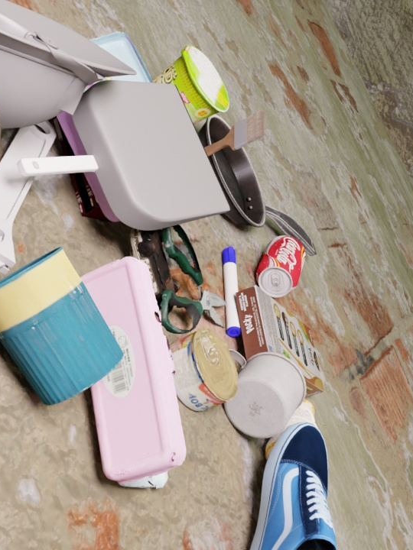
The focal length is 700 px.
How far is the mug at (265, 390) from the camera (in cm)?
83.5
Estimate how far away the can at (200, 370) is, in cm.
78.1
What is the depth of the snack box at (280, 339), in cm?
96.8
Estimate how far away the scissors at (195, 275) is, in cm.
83.8
